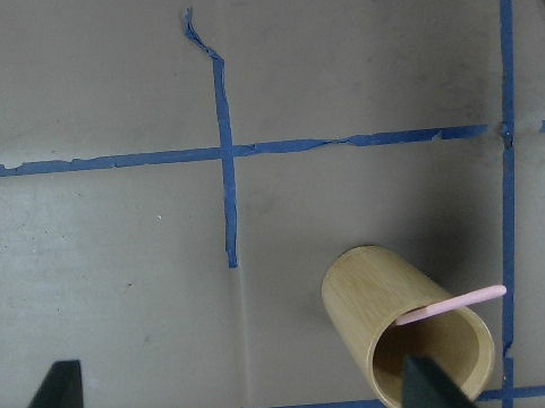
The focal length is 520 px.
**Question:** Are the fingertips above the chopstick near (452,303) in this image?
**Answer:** no

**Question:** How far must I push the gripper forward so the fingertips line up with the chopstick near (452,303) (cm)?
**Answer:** 15.8 cm

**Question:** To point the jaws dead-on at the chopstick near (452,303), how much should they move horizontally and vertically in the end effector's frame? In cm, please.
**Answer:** right by 14.2 cm and down by 3.2 cm

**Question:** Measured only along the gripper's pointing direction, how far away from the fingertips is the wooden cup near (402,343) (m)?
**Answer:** 0.252 m

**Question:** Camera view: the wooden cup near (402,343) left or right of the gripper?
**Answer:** right

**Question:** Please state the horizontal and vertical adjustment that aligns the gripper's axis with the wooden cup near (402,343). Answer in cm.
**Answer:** right by 14.9 cm and down by 9.7 cm

